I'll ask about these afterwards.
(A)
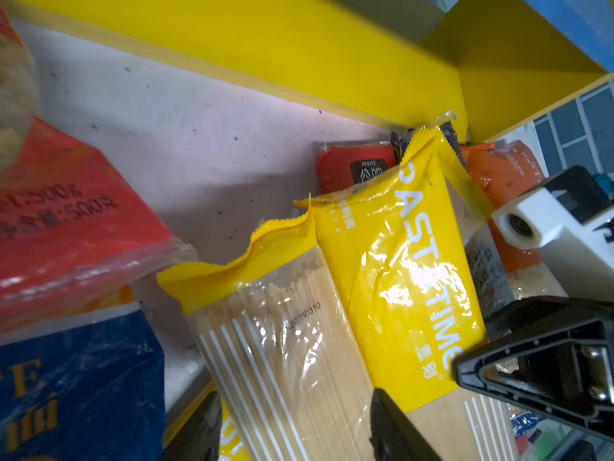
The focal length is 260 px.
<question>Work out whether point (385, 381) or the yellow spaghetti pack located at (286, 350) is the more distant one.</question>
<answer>Point (385, 381).</answer>
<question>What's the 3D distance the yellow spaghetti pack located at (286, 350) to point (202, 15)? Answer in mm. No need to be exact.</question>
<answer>240mm.</answer>
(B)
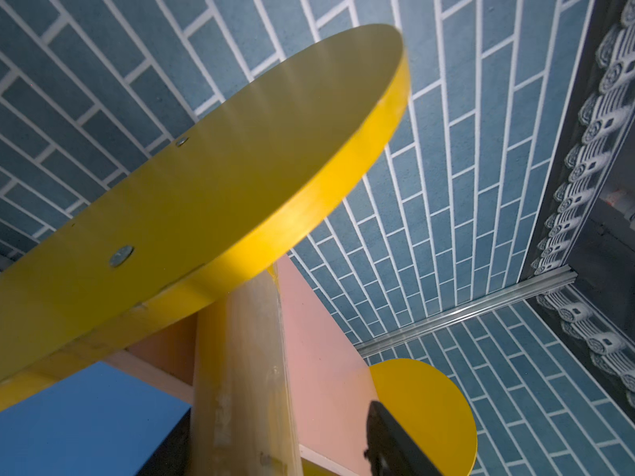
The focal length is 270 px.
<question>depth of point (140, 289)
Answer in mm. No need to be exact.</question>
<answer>76mm.</answer>
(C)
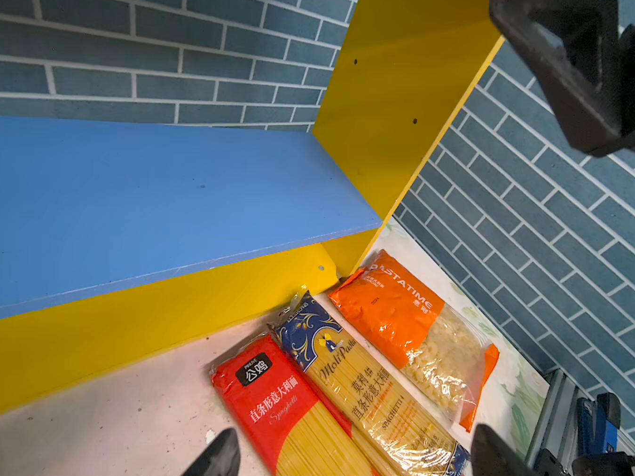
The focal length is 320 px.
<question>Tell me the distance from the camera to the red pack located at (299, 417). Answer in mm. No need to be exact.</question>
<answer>342mm.</answer>
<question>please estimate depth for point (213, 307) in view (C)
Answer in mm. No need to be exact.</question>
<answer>422mm.</answer>
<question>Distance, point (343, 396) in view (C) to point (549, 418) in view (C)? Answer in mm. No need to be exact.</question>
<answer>424mm.</answer>
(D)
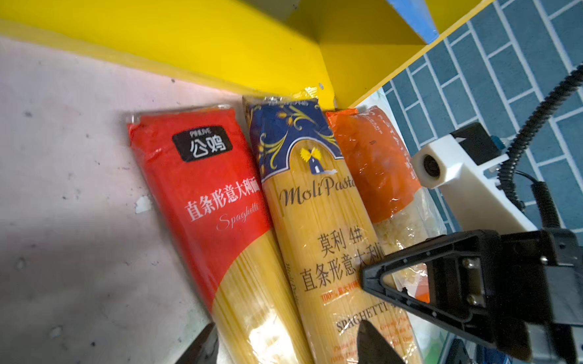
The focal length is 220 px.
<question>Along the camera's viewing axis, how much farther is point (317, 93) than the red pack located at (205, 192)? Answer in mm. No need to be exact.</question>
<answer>170mm.</answer>
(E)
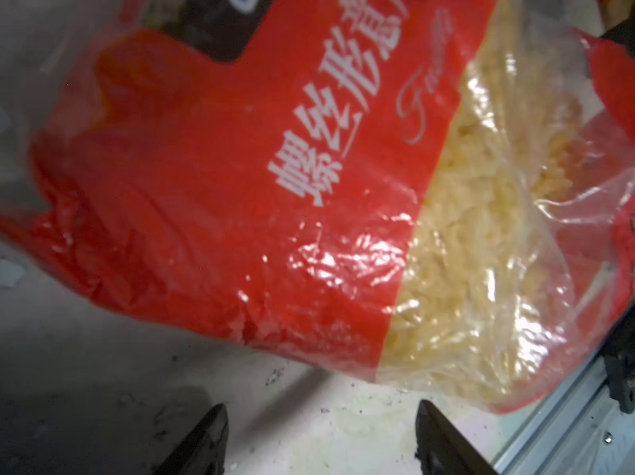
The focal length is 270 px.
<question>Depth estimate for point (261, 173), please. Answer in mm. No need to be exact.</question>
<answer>62mm.</answer>
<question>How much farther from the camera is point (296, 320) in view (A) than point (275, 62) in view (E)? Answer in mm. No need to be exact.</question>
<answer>64mm.</answer>
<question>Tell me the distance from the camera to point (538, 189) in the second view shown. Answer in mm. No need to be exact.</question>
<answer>546mm.</answer>
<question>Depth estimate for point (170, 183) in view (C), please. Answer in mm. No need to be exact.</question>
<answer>350mm.</answer>
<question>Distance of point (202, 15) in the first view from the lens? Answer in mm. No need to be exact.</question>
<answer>211mm.</answer>
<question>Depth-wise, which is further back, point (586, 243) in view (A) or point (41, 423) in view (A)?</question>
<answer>Point (586, 243) in view (A).</answer>
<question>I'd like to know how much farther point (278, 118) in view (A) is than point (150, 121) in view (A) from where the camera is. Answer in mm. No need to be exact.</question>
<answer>54mm.</answer>
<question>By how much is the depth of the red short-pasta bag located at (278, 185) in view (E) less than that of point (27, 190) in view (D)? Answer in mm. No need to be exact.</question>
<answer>52mm.</answer>
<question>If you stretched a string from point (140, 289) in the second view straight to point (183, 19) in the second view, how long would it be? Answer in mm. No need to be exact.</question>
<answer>292mm.</answer>
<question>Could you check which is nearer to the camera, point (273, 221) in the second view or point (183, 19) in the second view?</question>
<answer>Point (273, 221) in the second view.</answer>
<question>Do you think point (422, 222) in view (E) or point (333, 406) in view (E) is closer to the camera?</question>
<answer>Point (422, 222) in view (E).</answer>
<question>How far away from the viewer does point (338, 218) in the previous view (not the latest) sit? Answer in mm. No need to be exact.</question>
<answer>165mm.</answer>
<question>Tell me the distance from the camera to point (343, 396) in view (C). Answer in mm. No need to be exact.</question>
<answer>361mm.</answer>
